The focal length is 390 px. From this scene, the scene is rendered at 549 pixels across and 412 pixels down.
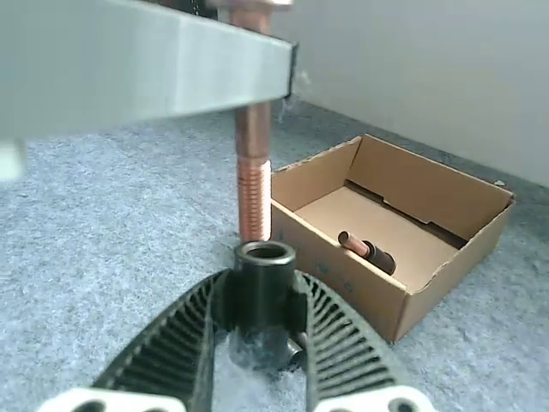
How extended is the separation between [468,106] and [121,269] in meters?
0.401

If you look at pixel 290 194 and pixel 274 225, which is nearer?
pixel 274 225

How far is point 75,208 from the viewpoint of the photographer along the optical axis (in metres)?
0.369

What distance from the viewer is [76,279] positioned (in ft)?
0.958

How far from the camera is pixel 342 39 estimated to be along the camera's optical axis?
53.1cm

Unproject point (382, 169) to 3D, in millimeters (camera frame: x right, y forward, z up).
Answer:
(95, 374, 35)

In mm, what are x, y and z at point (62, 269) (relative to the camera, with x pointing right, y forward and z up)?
(-172, 301, -49)

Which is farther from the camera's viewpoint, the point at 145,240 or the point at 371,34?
the point at 371,34

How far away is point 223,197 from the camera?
388 millimetres

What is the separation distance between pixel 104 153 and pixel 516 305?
444mm

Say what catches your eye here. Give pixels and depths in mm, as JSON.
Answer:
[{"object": "sleeve", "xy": [263, 262], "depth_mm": 106}]

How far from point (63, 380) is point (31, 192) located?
236 mm

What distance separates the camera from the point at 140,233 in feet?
1.108

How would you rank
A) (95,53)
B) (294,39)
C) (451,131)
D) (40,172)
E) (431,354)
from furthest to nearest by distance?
(294,39)
(451,131)
(40,172)
(431,354)
(95,53)

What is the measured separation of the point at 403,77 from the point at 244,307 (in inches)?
17.84

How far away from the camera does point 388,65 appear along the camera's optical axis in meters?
0.497

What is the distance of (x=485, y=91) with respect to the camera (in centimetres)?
42.6

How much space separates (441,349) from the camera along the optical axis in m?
0.247
